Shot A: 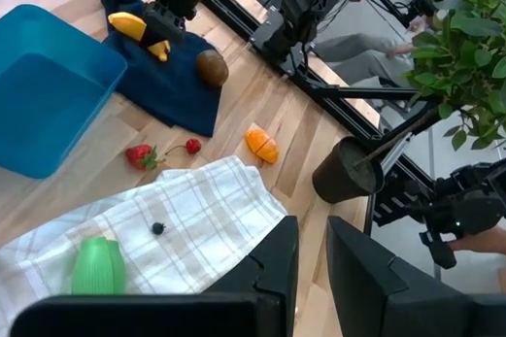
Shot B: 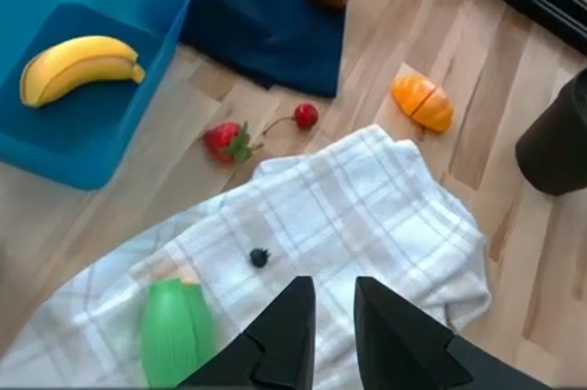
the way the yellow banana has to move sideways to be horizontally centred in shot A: right.
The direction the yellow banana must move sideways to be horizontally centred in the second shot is right.
